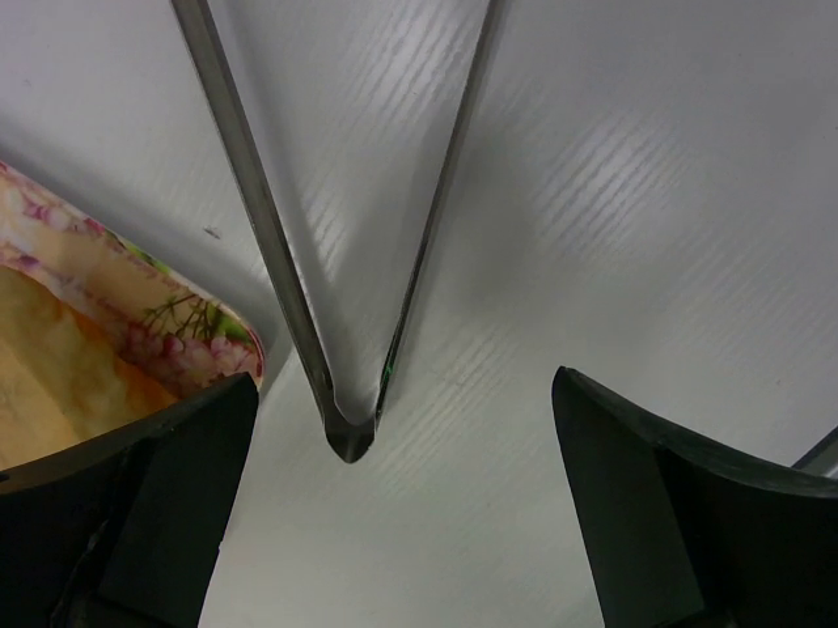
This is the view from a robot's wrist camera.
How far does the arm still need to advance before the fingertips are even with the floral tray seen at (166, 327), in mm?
Something like 45mm.
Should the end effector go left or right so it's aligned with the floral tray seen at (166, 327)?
The answer is left.
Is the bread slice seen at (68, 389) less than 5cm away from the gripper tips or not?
Nope
